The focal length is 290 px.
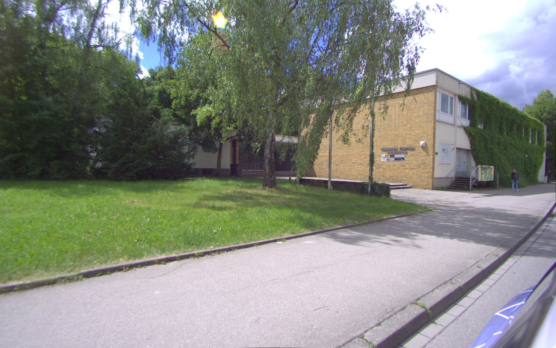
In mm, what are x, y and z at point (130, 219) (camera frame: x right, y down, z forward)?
(-3008, 972, 6018)

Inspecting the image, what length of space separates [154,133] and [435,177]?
61.6ft

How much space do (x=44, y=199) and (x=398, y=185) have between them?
19.5 m

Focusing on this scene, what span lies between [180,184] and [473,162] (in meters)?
24.4

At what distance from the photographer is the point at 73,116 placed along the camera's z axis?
1540cm

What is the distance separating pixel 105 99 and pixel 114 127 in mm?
2551

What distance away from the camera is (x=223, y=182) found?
54.8ft

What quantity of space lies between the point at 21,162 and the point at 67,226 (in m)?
13.4

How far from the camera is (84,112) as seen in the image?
15.7m

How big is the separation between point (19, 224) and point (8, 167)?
12308 mm

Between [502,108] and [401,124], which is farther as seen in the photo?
[502,108]

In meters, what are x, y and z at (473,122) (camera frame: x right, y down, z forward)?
(17.05, -3.96, 24.59)

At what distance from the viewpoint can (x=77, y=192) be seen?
9787 millimetres

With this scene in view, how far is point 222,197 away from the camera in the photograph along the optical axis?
1016 centimetres

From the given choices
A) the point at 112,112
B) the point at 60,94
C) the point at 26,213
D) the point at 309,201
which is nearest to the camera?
the point at 26,213

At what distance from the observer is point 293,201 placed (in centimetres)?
985

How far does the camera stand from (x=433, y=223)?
24.5 ft

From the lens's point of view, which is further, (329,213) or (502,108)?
(502,108)

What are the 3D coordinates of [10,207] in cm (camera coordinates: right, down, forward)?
(-629, 84, 685)

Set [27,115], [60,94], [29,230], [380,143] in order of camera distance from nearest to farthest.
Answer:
[29,230]
[27,115]
[60,94]
[380,143]

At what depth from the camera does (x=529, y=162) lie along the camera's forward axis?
112 feet

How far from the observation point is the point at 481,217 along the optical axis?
8527mm

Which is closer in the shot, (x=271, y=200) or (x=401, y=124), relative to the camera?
(x=271, y=200)
